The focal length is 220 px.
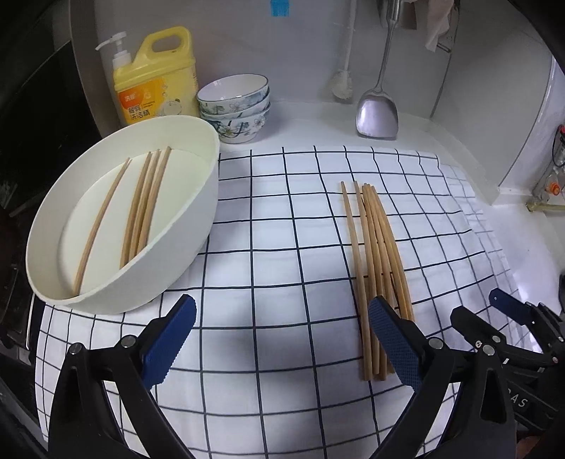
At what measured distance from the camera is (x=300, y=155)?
298mm

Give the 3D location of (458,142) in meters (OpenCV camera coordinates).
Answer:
(0.411, -0.220, 0.346)

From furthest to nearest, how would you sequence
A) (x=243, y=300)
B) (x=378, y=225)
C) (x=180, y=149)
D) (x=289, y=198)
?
(x=180, y=149)
(x=289, y=198)
(x=378, y=225)
(x=243, y=300)

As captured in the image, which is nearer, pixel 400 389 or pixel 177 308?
pixel 177 308

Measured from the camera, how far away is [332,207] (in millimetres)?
257

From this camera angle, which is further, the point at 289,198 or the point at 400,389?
the point at 289,198

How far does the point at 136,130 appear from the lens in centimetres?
25.6

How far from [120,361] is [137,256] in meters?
0.086

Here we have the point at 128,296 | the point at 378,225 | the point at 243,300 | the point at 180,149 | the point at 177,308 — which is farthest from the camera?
the point at 180,149

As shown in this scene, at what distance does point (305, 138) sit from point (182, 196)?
0.235 meters

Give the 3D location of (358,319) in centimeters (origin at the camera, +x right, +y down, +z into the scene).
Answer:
(6.9, 7.6, 17.9)

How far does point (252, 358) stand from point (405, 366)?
129 mm

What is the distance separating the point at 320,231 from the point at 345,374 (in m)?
0.148

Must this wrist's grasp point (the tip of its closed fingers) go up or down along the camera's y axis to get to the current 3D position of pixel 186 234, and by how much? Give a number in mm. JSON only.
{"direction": "up", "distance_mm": 36}

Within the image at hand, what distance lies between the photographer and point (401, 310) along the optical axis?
0.181 meters

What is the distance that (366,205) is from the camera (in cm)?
25.6

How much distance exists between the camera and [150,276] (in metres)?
0.142

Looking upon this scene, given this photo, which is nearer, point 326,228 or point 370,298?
point 370,298

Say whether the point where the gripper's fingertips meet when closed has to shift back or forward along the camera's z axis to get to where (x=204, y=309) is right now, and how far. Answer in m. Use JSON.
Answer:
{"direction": "forward", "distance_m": 0.049}

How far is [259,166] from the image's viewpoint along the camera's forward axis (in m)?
0.291

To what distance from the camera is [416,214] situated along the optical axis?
0.838 ft

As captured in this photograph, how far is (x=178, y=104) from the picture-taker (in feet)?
0.885

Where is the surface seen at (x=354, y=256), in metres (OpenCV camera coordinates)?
(0.074, 0.021, 0.217)

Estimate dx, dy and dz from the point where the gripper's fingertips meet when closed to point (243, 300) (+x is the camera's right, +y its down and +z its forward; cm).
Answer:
(-3.5, 2.3, 5.7)

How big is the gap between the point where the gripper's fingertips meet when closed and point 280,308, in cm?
6.2

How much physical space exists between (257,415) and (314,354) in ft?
0.236

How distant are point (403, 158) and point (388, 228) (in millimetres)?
157
